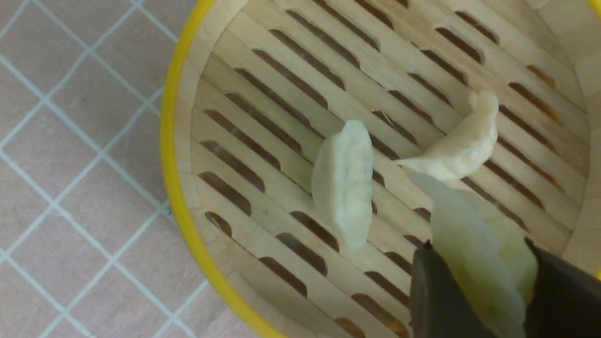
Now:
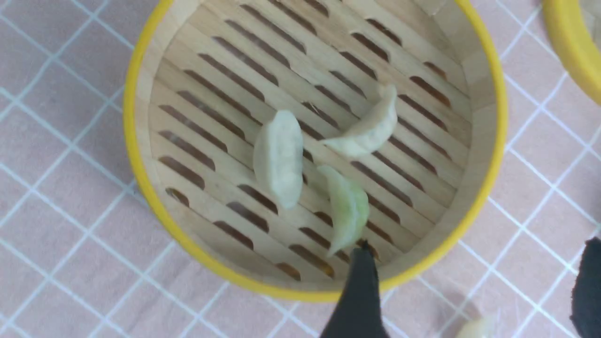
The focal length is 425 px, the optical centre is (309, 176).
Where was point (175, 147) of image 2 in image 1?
[219, 161]
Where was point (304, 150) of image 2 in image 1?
[374, 171]
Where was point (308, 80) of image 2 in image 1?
[381, 83]
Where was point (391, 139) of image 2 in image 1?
[488, 162]
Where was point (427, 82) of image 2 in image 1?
[531, 91]
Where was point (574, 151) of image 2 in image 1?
out of view
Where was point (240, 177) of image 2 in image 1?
[294, 202]
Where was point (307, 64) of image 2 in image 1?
[380, 64]
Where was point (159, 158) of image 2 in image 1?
[200, 174]
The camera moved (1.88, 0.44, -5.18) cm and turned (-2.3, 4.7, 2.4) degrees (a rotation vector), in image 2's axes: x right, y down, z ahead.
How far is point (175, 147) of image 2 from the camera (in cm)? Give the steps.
Same point in image 1: (219, 161)
Lens distortion: small
With the camera's turn undone = (219, 161) rotated by (2.3, -4.7, -2.4) degrees = (181, 148)
Disparity in x = 181 − 175 = 6 px, too small to triangulate
Depth ≈ 27.1 cm
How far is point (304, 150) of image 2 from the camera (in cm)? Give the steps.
Same point in image 1: (374, 171)
Lens distortion: small
With the camera's turn undone = (374, 171) rotated by (2.3, -4.7, -2.4) degrees = (338, 152)
Disparity in x = 338 − 304 = 34 px
Pixels from centre = 338 − 309 = 29 px
Depth = (focal length × move right − pixels from centre × move ahead) / disparity = (425 × 1.88 − 29 × (-5.18)) / 34 = (799 − (-150.22)) / 34 = 949.22 / 34 = 27.9 cm
